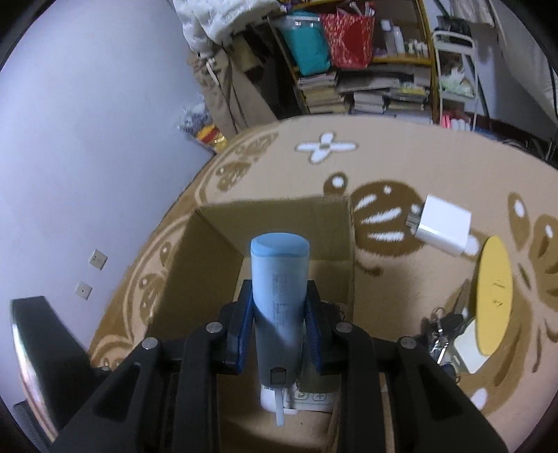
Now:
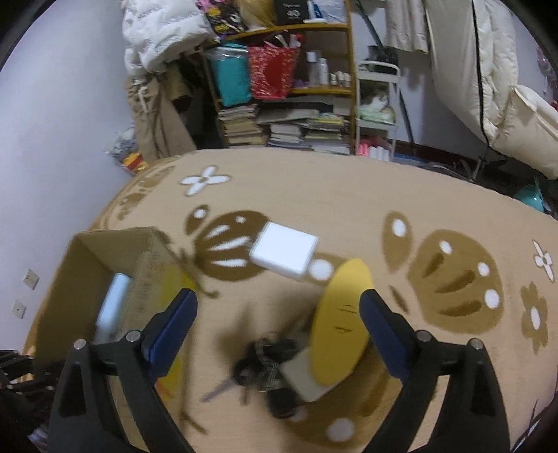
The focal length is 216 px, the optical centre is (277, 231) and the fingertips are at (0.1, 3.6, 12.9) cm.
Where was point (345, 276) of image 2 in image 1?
[491, 252]
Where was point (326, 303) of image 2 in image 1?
[483, 278]
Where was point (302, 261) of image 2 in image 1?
[464, 235]
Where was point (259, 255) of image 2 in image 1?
[425, 229]
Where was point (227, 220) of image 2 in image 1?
[373, 190]
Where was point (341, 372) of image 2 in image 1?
[495, 342]
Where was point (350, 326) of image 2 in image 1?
[502, 300]
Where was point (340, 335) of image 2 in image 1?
[497, 308]
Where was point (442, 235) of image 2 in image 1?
[546, 219]
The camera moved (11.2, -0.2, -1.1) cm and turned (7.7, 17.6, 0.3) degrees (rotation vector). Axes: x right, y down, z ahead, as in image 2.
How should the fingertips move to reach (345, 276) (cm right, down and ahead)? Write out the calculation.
In image 1: (491, 252)
Lens distortion: too large to triangulate
Depth by eye ≈ 22.4 cm
Right of the camera ≈ 7.4 cm
Down from the camera ≈ 4.8 cm
From the fingertips = (right, down, depth) − fingertips = (7.4, 4.8, 22.4) − (0.1, 3.6, 12.9) = (7.3, 1.2, 9.5) cm
Between the fingers? no
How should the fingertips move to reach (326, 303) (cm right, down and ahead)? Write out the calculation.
In image 1: (483, 278)
Lens distortion: too large to triangulate
Depth by eye ≈ 19.9 cm
Right of the camera ≈ 4.8 cm
Down from the camera ≈ 7.0 cm
From the fingertips = (right, down, depth) − fingertips = (4.8, 7.0, 19.9) − (0.1, 3.6, 12.9) = (4.7, 3.4, 7.0) cm
Between the fingers? no
